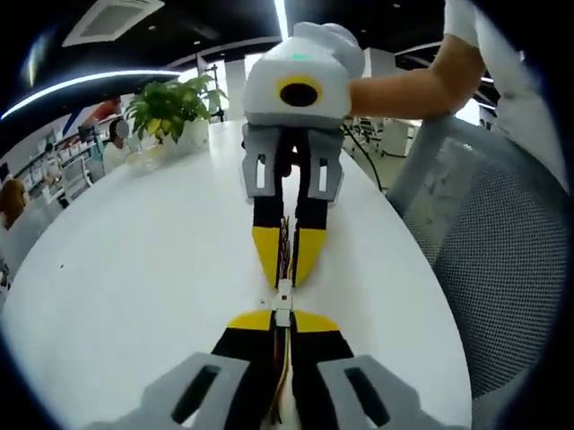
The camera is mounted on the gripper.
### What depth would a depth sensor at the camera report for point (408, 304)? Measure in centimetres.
13.0 cm

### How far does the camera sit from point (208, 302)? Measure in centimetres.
14.8 cm

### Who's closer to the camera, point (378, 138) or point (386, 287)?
point (386, 287)

